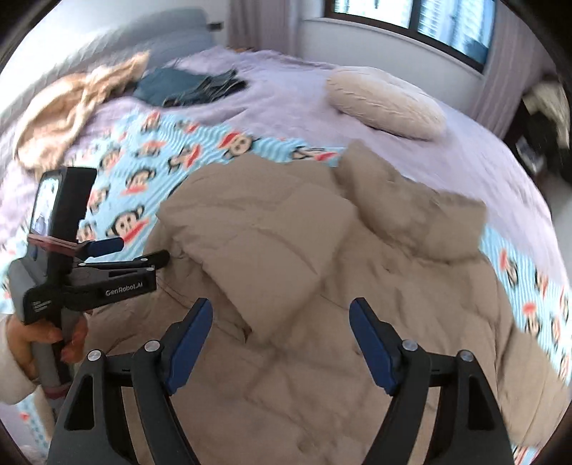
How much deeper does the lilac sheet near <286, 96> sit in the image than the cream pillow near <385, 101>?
16.9 cm.
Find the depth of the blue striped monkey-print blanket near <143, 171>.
36.3 cm.
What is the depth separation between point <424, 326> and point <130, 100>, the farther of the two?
36.3 cm.
